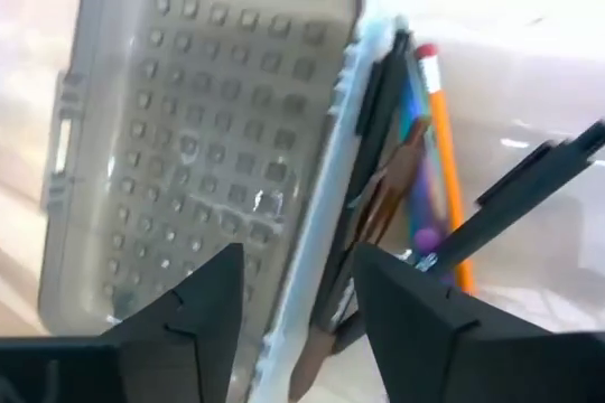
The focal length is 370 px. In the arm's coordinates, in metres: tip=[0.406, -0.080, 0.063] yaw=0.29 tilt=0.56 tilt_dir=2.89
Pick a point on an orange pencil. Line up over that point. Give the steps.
Orange pencil: at (441, 147)
Going straight down, the gripper lands at: (358, 234)
Offset right in the picture ≈ 0.031 m
Offset up in the picture ≈ 0.038 m
Picture right, in the arm's axes = (cos(yaw), sin(yaw)) = (cos(0.29), sin(0.29)) = (0.958, 0.286)
Picture up, in the arm's axes = (-sin(yaw), cos(yaw)) = (-0.286, 0.958)
Move = offset right * picture right + offset up * picture up = 0.031 * (0.958, 0.286) + 0.038 * (-0.286, 0.958) = (0.019, 0.045) m
Target = tip + move = (0.406, -0.080) + (0.019, 0.045) = (0.425, -0.035) m
Distance to move = sqrt(0.019^2 + 0.045^2) = 0.049 m
Lined up already (within 0.02 m)? 0.049 >= 0.02, so no
